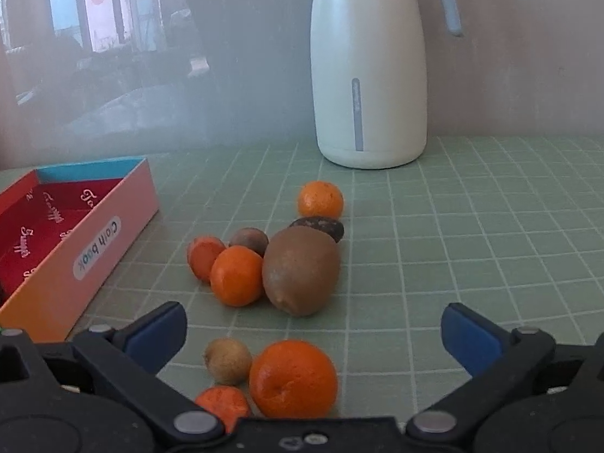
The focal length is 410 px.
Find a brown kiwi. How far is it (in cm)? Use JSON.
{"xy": [303, 259], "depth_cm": 23.0}
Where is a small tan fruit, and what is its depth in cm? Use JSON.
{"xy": [227, 357], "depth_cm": 19.2}
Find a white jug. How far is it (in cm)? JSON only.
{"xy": [367, 28], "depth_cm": 36.0}
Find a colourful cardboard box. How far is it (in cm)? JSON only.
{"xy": [54, 254], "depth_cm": 22.6}
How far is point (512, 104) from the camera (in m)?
0.487
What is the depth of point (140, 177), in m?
0.350
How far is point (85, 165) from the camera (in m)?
0.376
